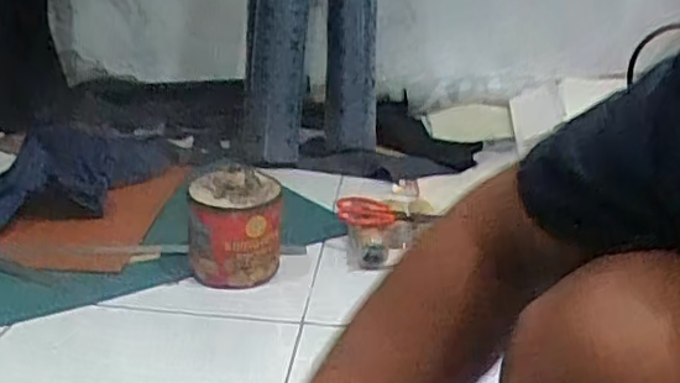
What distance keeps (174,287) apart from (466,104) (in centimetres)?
136.7

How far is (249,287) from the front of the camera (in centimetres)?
109.9

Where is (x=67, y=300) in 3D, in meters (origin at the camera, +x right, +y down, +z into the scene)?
(-0.413, 0.166, 1.047)

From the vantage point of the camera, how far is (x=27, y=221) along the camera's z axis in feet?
4.083

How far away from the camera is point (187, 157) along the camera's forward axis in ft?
5.796

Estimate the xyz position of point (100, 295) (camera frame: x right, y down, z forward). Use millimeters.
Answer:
(-367, 160, 1060)

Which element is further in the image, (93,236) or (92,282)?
(93,236)

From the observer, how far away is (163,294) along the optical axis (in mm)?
1053

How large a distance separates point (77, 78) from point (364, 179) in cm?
90.0

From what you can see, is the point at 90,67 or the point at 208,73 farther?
the point at 208,73

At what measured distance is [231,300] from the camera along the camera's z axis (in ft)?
3.479

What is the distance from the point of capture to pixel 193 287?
1075 mm

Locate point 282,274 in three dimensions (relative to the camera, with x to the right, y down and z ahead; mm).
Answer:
(-95, 138, 1144)

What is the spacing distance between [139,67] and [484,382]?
1.864 m

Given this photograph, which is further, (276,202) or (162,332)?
(276,202)

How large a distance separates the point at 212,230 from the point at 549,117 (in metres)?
1.428

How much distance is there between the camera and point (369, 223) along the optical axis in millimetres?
1227

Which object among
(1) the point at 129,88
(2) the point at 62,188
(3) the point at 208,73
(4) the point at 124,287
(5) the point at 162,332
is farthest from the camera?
(3) the point at 208,73

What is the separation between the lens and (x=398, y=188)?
1606 mm

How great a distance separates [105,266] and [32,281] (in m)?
0.119

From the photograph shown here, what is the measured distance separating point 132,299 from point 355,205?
447 mm

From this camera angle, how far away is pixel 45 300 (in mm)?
1040

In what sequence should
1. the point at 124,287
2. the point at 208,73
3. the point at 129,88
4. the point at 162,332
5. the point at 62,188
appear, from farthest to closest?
the point at 208,73, the point at 129,88, the point at 62,188, the point at 124,287, the point at 162,332
